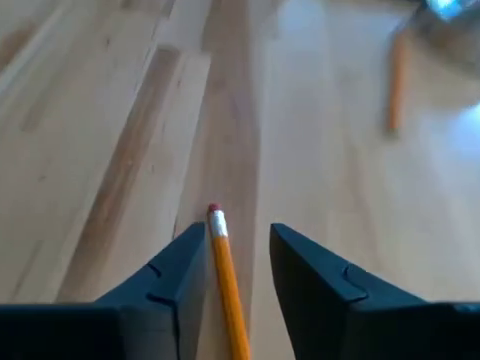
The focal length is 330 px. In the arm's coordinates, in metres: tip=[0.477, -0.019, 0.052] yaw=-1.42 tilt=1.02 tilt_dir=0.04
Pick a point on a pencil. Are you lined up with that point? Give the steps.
Pencil: pixel (229, 280)
Spot straight below the gripper: (213, 290)
Offset right in the image ≈ 0.008 m
Offset up in the image ≈ 0.005 m
Image right, in the arm's axes = (cos(yaw), sin(yaw)) = (cos(-1.42), sin(-1.42)) = (0.150, -0.989)
Image up, in the arm's axes = (-sin(yaw), cos(yaw)) = (0.989, 0.150)
Move = offset right × image right + offset up × image up = 0.008 × (0.150, -0.989) + 0.005 × (0.989, 0.150) = (0.006, -0.007) m
New position = tip + move = (0.477, -0.019) + (0.006, -0.007) = (0.483, -0.026) m
Length of the move = √(0.006² + (-0.007)²) = 0.009 m
Lined up (within 0.02 m)? 0.009 < 0.02, so yes
